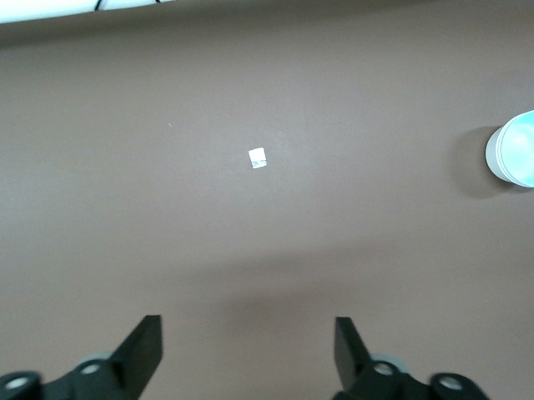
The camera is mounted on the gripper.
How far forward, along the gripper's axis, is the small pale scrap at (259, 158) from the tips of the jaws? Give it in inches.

15.6 in

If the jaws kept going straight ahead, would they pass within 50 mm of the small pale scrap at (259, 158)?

Nope

